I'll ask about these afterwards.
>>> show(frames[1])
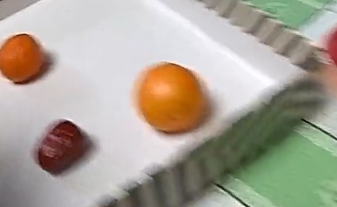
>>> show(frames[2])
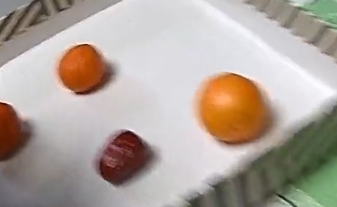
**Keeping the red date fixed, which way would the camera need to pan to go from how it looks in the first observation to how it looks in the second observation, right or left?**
left

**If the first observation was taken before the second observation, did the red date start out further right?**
no

